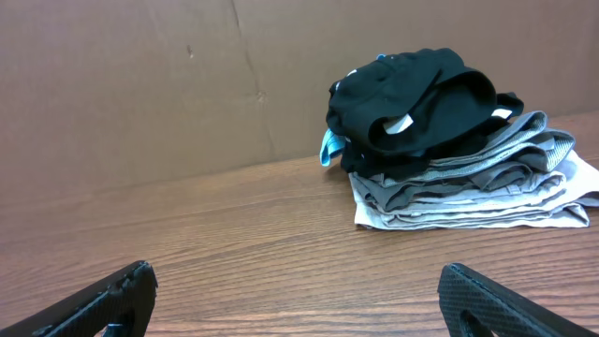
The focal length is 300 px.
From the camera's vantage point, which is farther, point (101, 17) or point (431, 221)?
point (101, 17)

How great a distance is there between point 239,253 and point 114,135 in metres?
0.43

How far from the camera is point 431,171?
0.37m

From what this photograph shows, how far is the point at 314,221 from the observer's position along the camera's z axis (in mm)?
435

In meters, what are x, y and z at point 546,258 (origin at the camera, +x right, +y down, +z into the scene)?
(0.248, 0.091, 0.299)

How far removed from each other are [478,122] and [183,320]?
385mm

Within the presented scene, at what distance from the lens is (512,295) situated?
0.07m

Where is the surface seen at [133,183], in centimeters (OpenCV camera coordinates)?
(-37.4, 3.6, 69.1)

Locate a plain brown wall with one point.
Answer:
[140,84]

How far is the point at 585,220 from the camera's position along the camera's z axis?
0.33 metres

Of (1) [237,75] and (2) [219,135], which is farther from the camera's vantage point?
(2) [219,135]

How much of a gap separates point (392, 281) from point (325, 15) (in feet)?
1.45

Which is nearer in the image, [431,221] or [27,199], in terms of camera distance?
[431,221]

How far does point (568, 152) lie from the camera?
351 mm

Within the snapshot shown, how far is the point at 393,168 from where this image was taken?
1.248 feet

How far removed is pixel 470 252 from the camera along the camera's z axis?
0.33 m

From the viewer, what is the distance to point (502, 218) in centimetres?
35.1

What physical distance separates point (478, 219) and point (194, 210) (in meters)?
0.43
